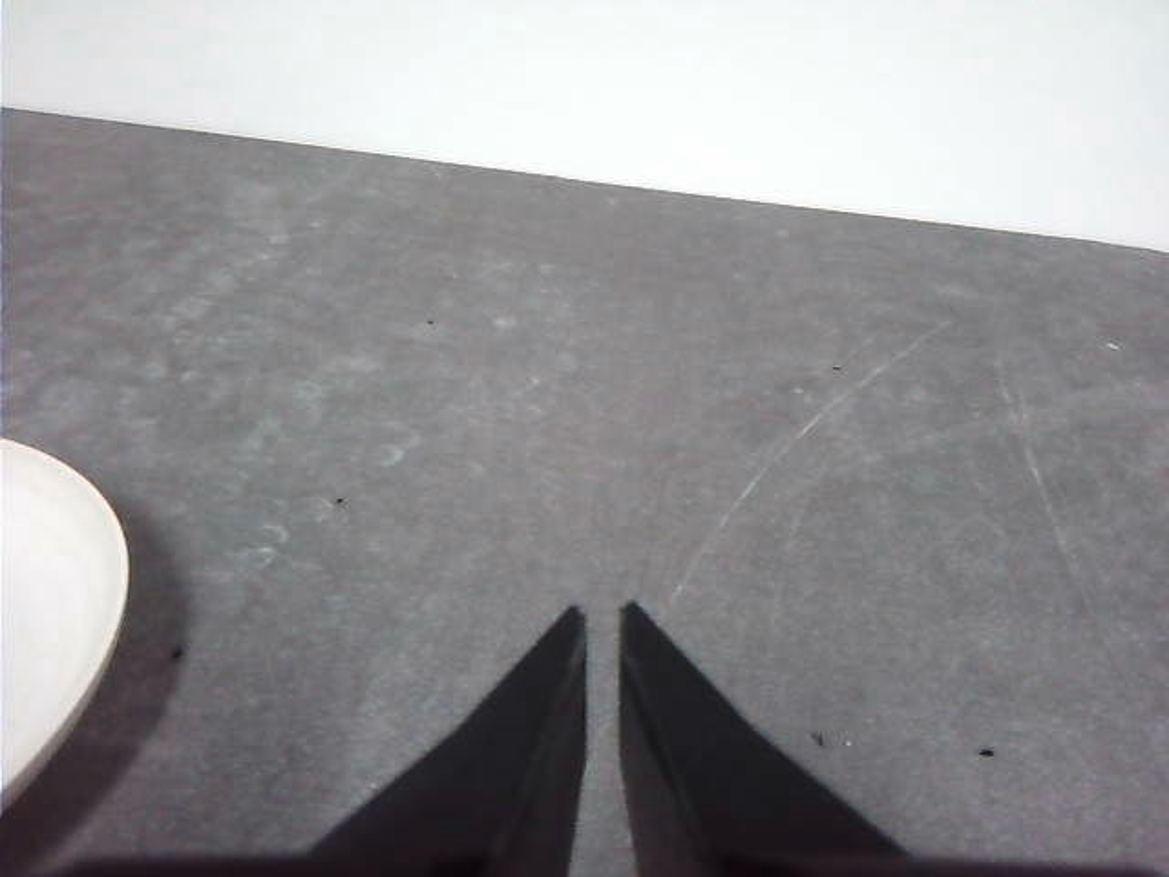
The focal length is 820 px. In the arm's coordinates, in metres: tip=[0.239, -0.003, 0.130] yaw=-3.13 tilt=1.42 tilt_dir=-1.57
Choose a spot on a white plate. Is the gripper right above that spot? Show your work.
White plate: at (53, 612)
Spot straight below the gripper: below the image
Error right in the image ≈ -0.160 m
Error up in the image ≈ 0.098 m
Image right, in the arm's axes = (cos(yaw), sin(yaw)) = (cos(-3.13), sin(-3.13)) = (-1.000, -0.012)
Image up, in the arm's axes = (-sin(yaw), cos(yaw)) = (0.012, -1.000)
Move = error right × image right + error up × image up = -0.160 × (-1.000, -0.012) + 0.098 × (0.012, -1.000) = (0.161, -0.096) m
Target = tip + move = (0.239, -0.003) + (0.161, -0.096) = (0.400, -0.099) m
Length of the move = √(0.161² + (-0.096)²) = 0.187 m
Lined up (within 0.02 m)? 0.187 ≥ 0.02, so no
